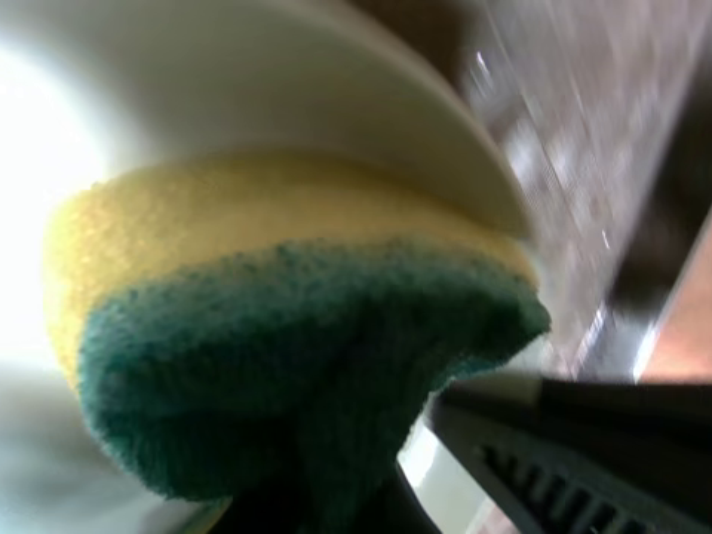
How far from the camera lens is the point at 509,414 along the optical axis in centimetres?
10.3

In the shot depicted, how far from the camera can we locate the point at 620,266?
163 mm

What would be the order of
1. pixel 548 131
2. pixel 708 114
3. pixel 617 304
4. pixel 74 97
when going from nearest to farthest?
pixel 74 97 < pixel 548 131 < pixel 708 114 < pixel 617 304

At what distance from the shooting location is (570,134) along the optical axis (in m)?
0.11

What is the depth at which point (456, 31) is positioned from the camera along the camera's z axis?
8.2 centimetres

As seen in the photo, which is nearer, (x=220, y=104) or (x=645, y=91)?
(x=220, y=104)

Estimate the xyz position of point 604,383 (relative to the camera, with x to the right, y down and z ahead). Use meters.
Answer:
(0.052, 0.025, 0.104)

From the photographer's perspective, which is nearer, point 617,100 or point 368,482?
point 368,482

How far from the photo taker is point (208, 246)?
0.207 ft

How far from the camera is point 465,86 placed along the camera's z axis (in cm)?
8.8

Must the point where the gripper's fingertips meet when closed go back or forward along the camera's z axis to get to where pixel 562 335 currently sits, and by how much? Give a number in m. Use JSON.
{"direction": "forward", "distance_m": 0.067}

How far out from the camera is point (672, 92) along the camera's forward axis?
0.433ft

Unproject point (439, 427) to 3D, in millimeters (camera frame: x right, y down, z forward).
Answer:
(20, 39, 117)

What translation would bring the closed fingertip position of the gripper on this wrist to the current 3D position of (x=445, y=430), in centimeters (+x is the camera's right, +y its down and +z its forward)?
(2.8, 0.5, 2.1)

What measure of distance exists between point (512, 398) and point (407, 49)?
75 mm

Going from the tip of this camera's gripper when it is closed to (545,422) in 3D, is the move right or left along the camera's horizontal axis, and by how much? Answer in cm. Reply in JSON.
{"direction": "right", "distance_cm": 4.4}

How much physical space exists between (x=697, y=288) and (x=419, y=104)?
21.0 cm

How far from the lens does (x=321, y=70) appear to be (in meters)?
0.07

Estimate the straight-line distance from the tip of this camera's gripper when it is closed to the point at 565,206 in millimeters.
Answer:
84

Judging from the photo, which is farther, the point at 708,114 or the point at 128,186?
the point at 708,114

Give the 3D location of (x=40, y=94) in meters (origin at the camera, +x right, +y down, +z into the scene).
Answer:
(-0.035, -0.019, 0.051)

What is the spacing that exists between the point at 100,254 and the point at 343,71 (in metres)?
0.04

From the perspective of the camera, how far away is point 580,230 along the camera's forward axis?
13.6 centimetres

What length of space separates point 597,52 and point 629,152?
0.123 feet

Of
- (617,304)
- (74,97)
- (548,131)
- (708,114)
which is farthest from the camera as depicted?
(617,304)

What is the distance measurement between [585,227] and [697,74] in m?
0.05

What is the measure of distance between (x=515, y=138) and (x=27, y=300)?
0.09m
